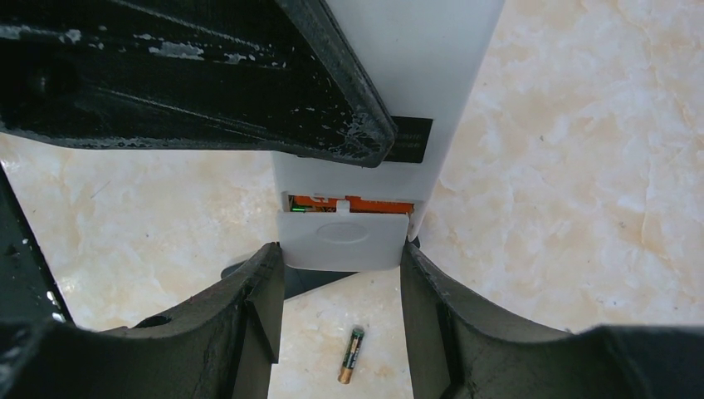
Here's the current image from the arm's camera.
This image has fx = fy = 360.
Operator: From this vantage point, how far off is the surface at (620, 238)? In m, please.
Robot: 0.297 metres from the camera.
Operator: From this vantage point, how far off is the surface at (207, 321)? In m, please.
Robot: 0.072 metres from the camera.
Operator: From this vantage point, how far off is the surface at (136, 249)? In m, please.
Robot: 0.275 metres from the camera.
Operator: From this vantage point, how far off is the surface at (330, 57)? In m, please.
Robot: 0.069 metres from the camera.
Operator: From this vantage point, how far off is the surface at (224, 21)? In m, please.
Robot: 0.063 metres from the camera.
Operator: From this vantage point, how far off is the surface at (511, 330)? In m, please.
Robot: 0.066 metres from the camera.
